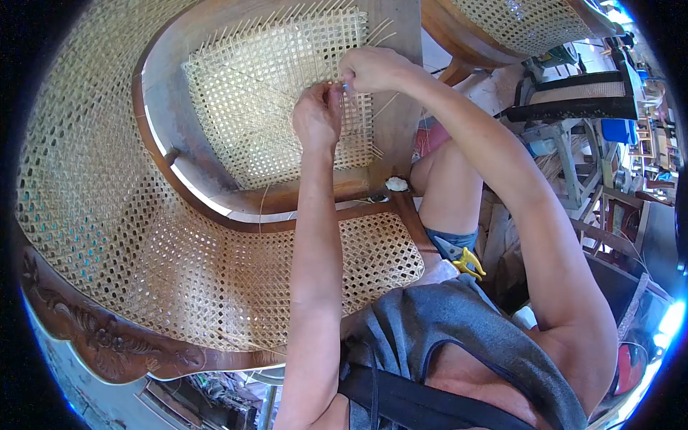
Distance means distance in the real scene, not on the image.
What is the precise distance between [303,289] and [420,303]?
180 millimetres

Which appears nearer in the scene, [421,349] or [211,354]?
[421,349]

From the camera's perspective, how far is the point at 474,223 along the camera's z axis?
0.421 metres

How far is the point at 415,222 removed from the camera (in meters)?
0.484

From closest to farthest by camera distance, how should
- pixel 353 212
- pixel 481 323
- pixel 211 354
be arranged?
pixel 481 323
pixel 211 354
pixel 353 212

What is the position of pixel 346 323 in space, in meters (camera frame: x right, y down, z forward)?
(0.003, 0.200, 0.373)

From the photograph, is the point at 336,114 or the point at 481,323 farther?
the point at 336,114

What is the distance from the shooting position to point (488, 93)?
798mm

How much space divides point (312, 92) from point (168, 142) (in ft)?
1.084

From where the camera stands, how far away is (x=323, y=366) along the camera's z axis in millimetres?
213

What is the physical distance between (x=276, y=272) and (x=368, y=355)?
0.263m

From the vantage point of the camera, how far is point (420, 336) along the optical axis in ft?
0.831

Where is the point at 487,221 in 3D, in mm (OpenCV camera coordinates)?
(682, 31, 897)

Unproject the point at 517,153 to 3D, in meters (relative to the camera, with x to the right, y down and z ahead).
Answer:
(0.210, -0.076, 0.201)

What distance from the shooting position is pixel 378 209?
1.695 feet

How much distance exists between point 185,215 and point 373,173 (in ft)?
1.420

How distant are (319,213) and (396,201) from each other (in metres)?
0.269

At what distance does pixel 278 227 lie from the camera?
51.9 cm

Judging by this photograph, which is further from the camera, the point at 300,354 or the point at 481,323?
the point at 300,354

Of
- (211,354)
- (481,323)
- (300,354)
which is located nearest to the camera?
(481,323)

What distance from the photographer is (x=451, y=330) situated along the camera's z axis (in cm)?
22.8

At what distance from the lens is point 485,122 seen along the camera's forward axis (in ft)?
0.692

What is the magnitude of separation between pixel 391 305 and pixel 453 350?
129 millimetres
